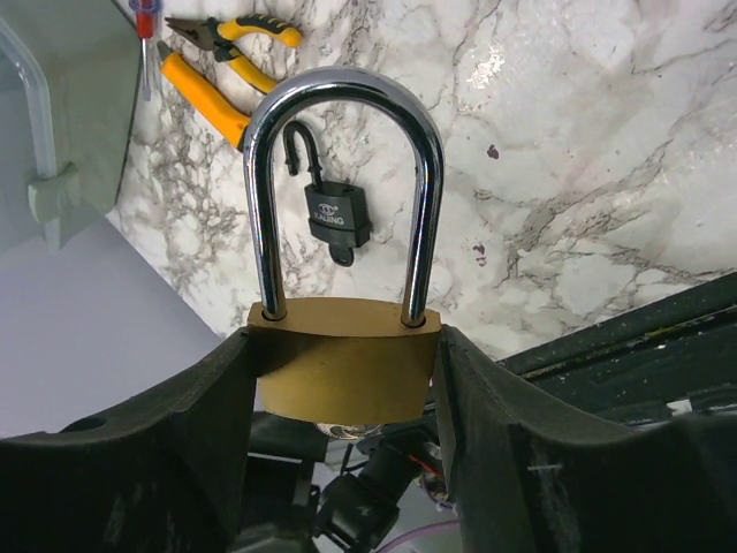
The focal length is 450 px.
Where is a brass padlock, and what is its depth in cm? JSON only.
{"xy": [347, 360], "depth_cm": 13.1}
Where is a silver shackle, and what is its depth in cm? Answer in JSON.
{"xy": [320, 85], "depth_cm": 8.9}
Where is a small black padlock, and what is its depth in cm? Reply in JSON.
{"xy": [336, 204], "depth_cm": 37.3}
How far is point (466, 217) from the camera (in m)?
0.333
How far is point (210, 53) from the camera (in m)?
0.393
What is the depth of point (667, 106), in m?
0.221
